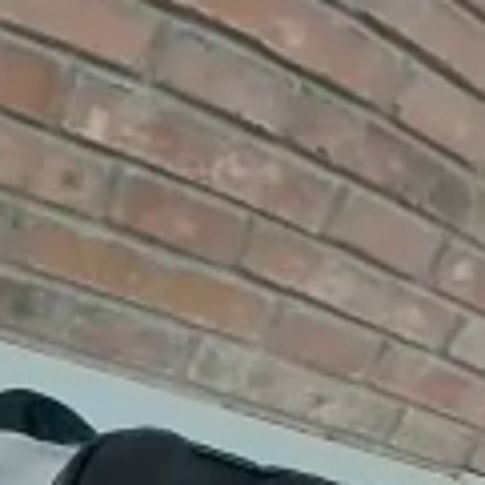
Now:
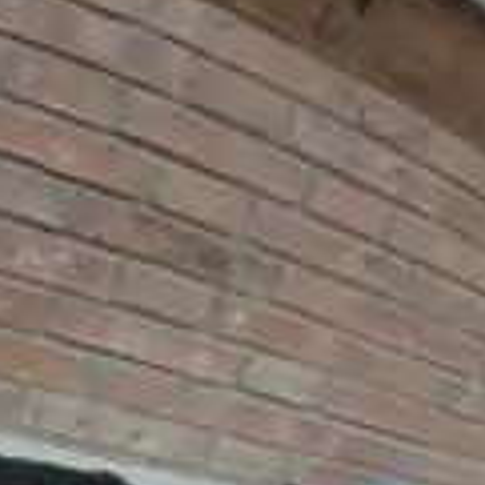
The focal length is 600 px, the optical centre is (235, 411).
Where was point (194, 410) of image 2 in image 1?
[389, 376]
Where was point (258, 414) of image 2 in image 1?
[456, 386]
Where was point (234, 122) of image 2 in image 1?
out of view
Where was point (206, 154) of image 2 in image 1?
[464, 62]
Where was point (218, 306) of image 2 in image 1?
[443, 255]
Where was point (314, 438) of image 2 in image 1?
out of view
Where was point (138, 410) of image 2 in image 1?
[326, 371]
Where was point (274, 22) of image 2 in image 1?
out of view
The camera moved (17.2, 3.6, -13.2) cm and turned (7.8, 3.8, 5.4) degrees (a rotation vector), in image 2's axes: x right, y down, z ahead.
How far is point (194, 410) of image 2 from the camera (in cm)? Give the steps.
Match in image 1: (389, 376)
Lens distortion: small
Without the rotation = (389, 376) rotated by (-7.8, -3.8, -5.4) degrees = (347, 445)
Parallax in x = 347 − 194 = 153 px
Pixels from centre = 347 − 235 = 112 px
Depth = (focal length × move right − pixels from centre × move ahead) / parallax = (600 × 17.2 − 112 × (-13.2)) / 153 = (10320 − (-1478.4)) / 153 = 11798.4 / 153 = 77.1 cm
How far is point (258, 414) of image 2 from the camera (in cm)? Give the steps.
Match in image 1: (456, 386)
Lens distortion: too large to triangulate
Depth by eye ≈ 79.2 cm
